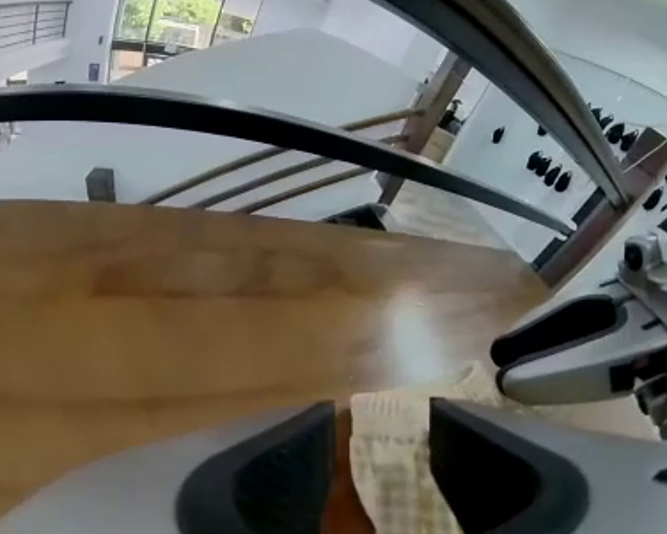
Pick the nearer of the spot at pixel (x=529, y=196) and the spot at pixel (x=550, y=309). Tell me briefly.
The spot at pixel (x=550, y=309), I think.
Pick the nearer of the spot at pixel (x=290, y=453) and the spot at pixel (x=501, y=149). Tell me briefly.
The spot at pixel (x=290, y=453), I think.
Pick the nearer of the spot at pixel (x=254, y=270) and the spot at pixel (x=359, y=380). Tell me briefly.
The spot at pixel (x=359, y=380), I think.
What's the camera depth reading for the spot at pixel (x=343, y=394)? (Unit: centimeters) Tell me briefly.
That's 16.8 centimetres.
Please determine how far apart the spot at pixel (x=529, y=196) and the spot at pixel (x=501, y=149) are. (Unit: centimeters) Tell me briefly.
About 69.5 centimetres, straight-line.
